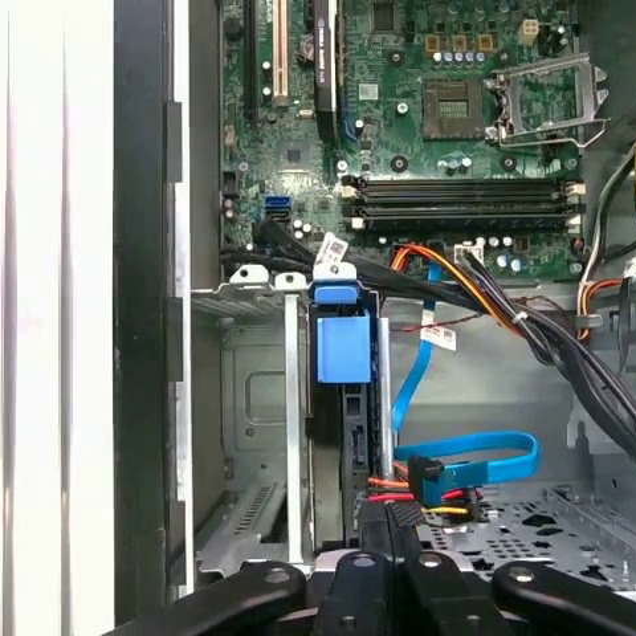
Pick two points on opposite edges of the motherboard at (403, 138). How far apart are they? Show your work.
Actual span ~ 23.3 cm
Edge pixels: (224, 136), (576, 140)
Span in pixels = sqrt((576 - 224)**2 + (140 - 136)**2) = 352 px
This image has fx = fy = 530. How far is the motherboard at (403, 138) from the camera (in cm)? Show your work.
Distance = focal length * actual span / span in pixels = 530 * 23.3 / 352 = 35.1 cm
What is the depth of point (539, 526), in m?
0.306
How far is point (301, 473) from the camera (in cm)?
21.1
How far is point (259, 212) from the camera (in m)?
0.352
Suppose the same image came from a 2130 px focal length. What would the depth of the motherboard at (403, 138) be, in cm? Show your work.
Distance = focal length * actual span / span in pixels = 2130 * 23.3 / 352 = 141.0 cm
